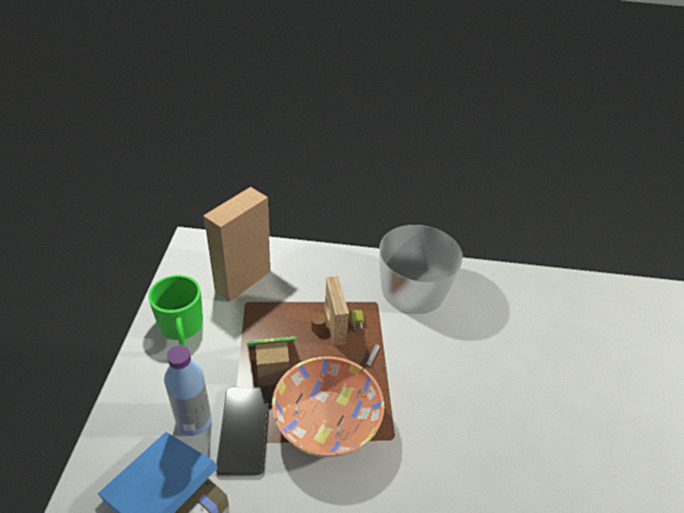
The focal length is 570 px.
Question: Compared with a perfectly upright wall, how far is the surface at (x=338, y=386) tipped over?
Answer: 49°

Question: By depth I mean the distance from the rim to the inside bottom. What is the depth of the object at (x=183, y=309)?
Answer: 7 centimetres

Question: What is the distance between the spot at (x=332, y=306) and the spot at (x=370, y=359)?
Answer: 11 centimetres

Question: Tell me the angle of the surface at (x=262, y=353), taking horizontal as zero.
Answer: 0°

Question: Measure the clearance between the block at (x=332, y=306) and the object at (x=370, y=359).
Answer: 5 centimetres

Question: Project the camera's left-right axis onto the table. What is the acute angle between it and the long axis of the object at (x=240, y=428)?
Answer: 88°

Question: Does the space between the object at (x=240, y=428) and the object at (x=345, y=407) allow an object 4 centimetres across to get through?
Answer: no

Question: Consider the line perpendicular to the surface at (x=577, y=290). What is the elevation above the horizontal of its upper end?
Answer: 90°

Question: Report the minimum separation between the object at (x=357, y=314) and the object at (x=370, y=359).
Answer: 4 centimetres

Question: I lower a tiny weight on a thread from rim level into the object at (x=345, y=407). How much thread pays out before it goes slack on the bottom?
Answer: 4 centimetres

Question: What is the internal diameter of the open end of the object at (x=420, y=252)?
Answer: 15 centimetres

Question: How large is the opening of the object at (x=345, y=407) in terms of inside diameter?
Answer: 16 centimetres

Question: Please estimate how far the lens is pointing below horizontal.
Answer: 44°

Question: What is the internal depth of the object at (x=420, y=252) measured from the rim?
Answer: 10 centimetres

